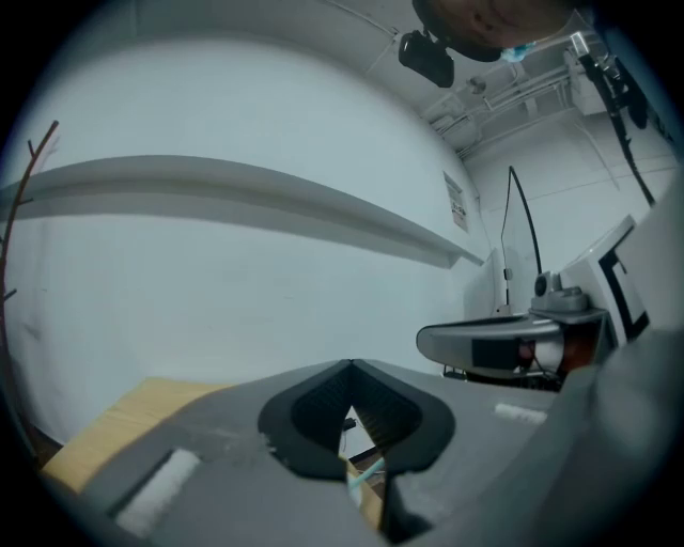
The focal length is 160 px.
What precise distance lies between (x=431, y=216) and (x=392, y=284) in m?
0.521

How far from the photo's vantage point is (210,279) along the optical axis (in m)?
0.460

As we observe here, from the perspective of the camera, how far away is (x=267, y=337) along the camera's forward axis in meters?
0.542

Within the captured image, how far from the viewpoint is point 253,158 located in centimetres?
42.0

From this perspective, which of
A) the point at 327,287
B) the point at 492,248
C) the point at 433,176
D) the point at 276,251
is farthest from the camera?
the point at 492,248

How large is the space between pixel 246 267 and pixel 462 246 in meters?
1.479

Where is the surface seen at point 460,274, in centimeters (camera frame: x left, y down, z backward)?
(-97.8, -1.3, -120.1)

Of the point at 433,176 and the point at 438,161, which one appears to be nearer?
the point at 433,176

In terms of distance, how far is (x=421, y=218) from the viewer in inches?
33.96

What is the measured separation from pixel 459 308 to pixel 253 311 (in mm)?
1420

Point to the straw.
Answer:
(373, 468)

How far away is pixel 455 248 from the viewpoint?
3.806ft

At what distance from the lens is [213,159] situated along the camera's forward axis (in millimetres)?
355

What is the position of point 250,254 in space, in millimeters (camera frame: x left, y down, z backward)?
(343, -76, -539)

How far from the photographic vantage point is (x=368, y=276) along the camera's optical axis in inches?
31.67

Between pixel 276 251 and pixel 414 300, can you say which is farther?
pixel 414 300

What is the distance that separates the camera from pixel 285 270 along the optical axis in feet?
1.974

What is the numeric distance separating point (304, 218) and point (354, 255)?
29.0 cm
